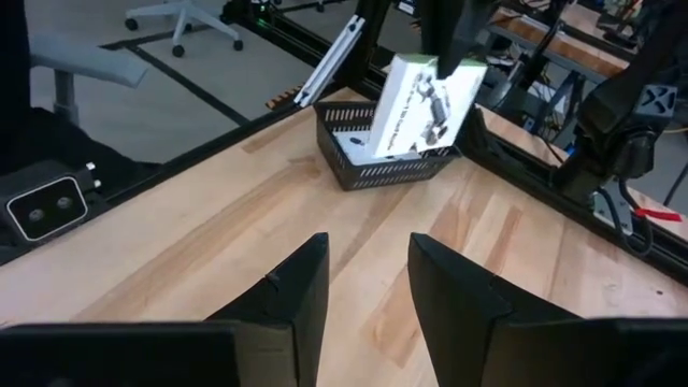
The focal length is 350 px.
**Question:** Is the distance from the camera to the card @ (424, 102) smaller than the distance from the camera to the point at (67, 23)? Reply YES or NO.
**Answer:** YES

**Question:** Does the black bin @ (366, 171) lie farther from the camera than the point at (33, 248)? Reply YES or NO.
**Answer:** YES

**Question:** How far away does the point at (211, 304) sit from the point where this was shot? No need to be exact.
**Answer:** 270 mm.

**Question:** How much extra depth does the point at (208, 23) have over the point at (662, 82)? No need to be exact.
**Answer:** About 2095 mm.

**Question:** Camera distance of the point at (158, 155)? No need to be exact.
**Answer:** The depth is 1538 mm.

